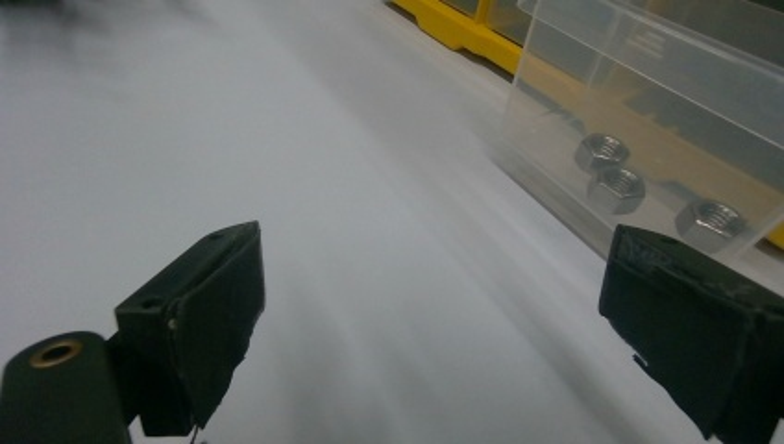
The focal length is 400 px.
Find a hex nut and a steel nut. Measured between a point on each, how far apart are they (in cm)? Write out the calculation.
Hex nut: at (603, 152), depth ≈ 16.6 cm
Steel nut: at (616, 187), depth ≈ 16.7 cm
Offset in the image plane ≈ 1.6 cm
Depth offset = 16.7 - 16.6 = 0.1 cm
Straight-line distance = √(offset in the image plane² + depth offset²) = √(1.6² + 0.1²) = 1.6 cm
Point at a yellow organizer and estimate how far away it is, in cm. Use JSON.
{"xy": [459, 30], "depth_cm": 32.3}
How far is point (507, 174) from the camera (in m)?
0.229
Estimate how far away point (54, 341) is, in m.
0.059
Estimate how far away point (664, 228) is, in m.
0.155
